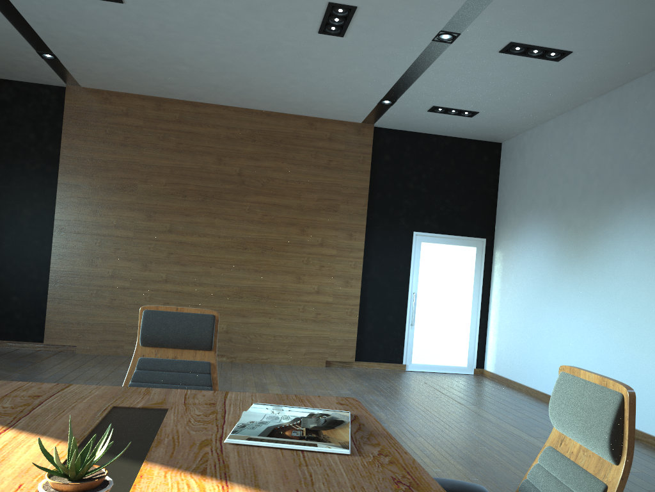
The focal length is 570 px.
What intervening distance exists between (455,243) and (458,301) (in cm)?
91

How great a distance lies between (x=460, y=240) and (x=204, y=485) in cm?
800

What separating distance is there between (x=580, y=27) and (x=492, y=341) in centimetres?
502

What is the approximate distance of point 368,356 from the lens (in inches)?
343

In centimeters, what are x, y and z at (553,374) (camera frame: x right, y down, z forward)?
(283, 128, 710)

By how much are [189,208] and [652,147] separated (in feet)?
19.1

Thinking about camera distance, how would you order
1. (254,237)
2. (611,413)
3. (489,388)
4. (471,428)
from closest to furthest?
(611,413), (471,428), (489,388), (254,237)

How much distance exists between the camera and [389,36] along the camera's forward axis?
18.0 ft

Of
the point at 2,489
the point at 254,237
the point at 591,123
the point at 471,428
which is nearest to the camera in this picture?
the point at 2,489

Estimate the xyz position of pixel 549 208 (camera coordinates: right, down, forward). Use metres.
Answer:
(2.95, -0.84, 7.51)

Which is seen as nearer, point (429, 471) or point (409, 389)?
point (429, 471)

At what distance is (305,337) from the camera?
8454mm

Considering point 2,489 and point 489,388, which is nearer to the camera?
point 2,489

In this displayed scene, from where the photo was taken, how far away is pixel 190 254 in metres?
8.18

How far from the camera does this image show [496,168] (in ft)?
29.7

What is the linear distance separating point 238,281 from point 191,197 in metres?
1.38

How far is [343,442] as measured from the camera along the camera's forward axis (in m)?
1.81

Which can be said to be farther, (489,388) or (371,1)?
(489,388)

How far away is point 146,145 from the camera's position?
8073 millimetres

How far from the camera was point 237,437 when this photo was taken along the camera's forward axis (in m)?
1.78

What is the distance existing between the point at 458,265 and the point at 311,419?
7328 mm

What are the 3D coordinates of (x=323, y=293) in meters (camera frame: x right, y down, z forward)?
(-0.06, 0.32, 8.49)

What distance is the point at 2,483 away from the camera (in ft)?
4.28
